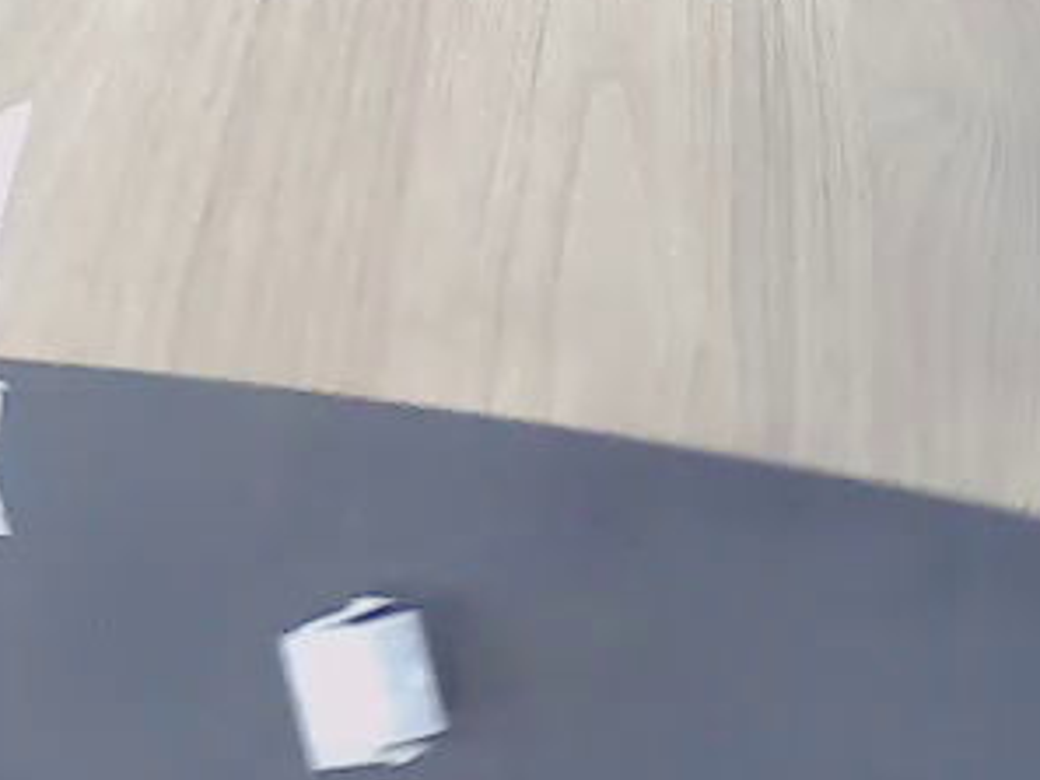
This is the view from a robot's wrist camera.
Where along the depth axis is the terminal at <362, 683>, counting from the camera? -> 17 cm.
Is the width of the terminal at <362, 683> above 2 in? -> Nope.
